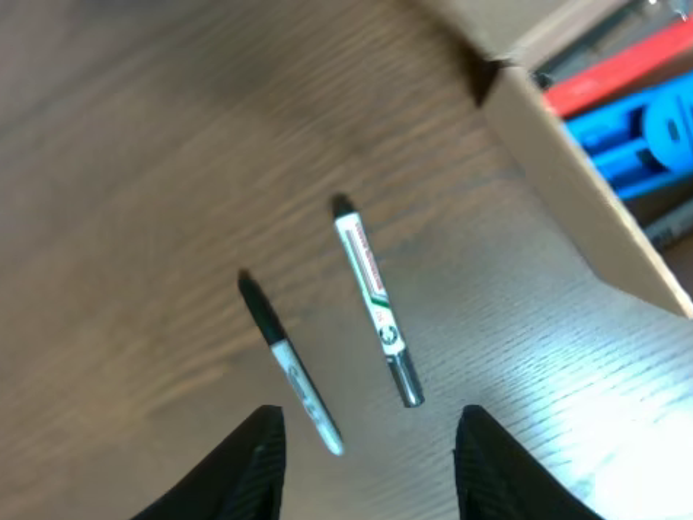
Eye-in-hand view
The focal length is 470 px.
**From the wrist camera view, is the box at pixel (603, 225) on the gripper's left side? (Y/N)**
N.

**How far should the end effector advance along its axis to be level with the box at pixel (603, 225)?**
Estimated 5.3 inches.

